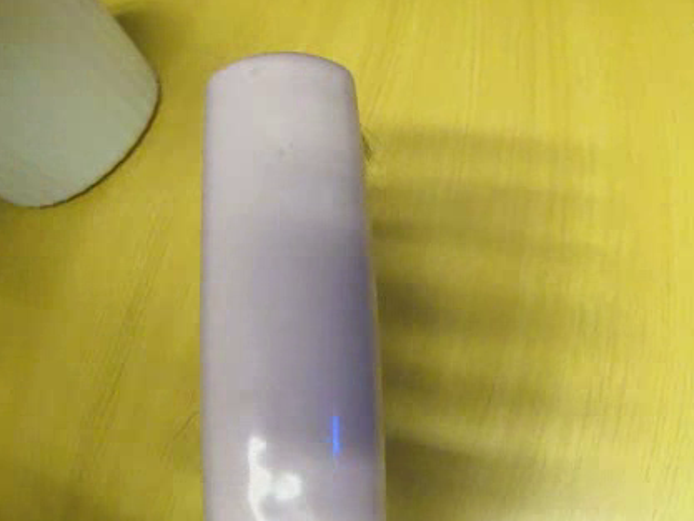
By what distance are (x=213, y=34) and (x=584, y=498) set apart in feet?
1.418

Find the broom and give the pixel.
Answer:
[287,342]

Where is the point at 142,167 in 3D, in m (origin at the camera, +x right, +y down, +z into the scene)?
(-0.136, -0.075, 0.338)

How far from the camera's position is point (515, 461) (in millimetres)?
220

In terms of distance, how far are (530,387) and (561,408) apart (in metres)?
0.020

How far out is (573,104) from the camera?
293 mm

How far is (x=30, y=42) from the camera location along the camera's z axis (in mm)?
229

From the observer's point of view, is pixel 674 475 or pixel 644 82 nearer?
pixel 674 475

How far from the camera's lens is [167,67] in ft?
1.245

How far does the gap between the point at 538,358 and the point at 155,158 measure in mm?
274

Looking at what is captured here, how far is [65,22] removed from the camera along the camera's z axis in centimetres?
24.5

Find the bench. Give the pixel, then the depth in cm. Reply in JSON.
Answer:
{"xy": [628, 388], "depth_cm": 22.6}

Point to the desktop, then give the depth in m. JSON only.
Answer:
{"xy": [648, 272], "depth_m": 0.248}

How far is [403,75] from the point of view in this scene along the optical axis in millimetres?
324

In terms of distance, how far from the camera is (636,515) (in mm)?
199

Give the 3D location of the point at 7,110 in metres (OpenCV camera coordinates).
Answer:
(-0.186, -0.105, 0.247)

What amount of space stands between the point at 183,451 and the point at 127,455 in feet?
0.120

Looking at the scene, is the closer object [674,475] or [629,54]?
[674,475]

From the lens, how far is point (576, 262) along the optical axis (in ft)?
0.844
